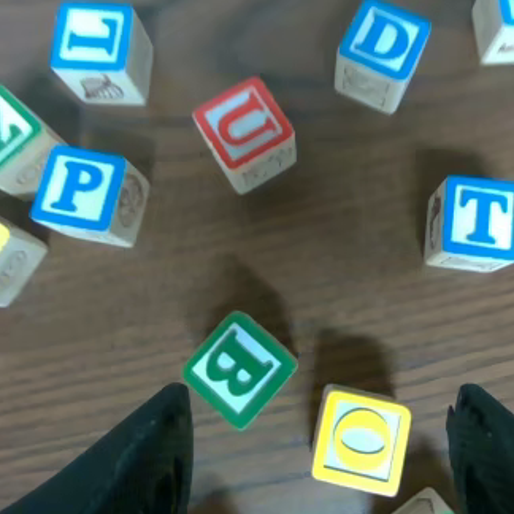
The green block @ [241, 365] measures 3 cm across.
The straight-line distance between the yellow block @ [362, 438] and the green block @ [241, 365] is 5 cm.
